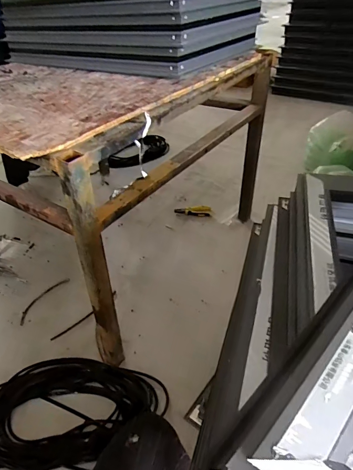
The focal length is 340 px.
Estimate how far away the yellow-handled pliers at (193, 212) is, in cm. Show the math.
Edges: (174, 211), (212, 211)
Physical span across the line of sight: about 19.5 cm
Span in the image = 212 - 174 = 38 px
Depth = focal length * physical span / span in the image = 340 * 19.5 / 38 = 174.5 cm
